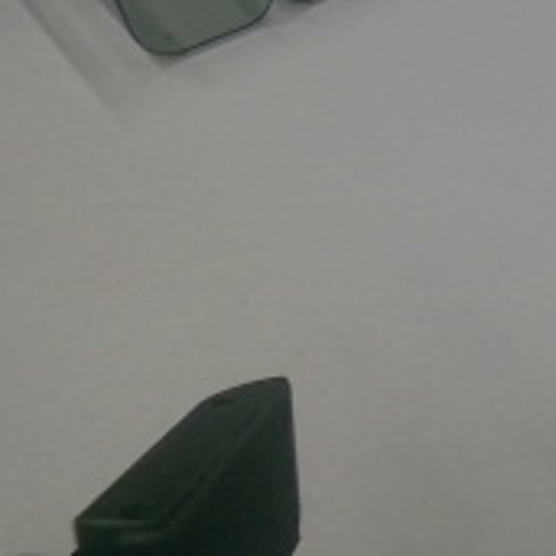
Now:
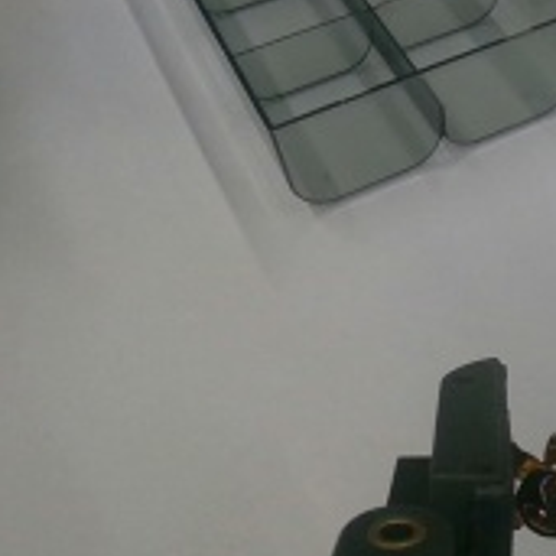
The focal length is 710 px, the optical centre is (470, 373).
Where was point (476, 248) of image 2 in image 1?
[318, 80]
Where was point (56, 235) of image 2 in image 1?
out of view
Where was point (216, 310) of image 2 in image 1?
[65, 148]
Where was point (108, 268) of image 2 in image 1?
out of view
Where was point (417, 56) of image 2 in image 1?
out of view
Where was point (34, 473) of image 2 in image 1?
out of view
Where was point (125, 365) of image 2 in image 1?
out of view
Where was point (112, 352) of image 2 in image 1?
out of view
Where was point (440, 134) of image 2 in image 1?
out of view
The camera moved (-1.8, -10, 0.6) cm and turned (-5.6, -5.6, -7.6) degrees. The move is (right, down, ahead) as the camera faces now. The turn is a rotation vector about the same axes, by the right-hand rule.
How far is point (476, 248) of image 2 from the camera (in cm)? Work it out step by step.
In image 1: (318, 80)
Lens distortion: small
With the camera's turn undone = (318, 80) rotated by (5.6, 5.6, 7.6) degrees = (430, -14)
Parallax in y = -14 - 248 = -262 px
Pixels from centre = -14 - 373 = -387 px
Depth = (focal length × move down - pixels from centre × move ahead) / parallax = (710 × (-10) - (-387) × 0.6) / (-262) = (-7100 - (-232.2)) / (-262) = -6867.8 / (-262) = 26.2 cm
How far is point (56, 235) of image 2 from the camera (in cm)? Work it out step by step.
In image 1: out of view, so can't triangulate
Depth ≈ 26.2 cm
